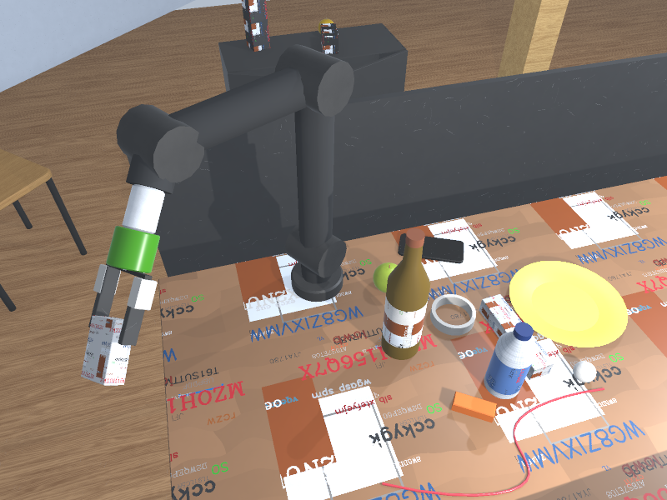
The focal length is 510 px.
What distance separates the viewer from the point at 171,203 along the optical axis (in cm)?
127.4

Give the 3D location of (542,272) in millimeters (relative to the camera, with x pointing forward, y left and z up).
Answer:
(1165, -473, -52)

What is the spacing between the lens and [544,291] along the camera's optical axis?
44.72 inches

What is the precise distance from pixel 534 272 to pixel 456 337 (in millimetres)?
263

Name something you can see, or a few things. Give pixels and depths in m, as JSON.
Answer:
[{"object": "ball", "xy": [584, 372], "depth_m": 0.952}, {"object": "bottle", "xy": [510, 362], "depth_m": 0.875}, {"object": "phone", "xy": [438, 249], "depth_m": 1.226}]

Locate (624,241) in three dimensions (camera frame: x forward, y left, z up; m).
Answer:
(1.255, -0.709, 0.021)

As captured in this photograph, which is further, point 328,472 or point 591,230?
point 591,230

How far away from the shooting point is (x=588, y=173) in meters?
1.638

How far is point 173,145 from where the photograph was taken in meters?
0.734

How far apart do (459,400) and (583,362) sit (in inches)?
9.94

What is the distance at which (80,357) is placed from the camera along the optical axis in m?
1.986

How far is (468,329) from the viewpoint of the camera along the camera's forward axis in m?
1.057

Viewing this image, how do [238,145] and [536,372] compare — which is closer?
[536,372]

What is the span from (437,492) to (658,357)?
1.773 feet

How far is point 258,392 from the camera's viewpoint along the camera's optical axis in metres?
0.965

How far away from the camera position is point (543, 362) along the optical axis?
37.97 inches

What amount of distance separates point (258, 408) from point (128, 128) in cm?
53.0

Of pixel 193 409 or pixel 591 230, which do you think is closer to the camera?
pixel 193 409
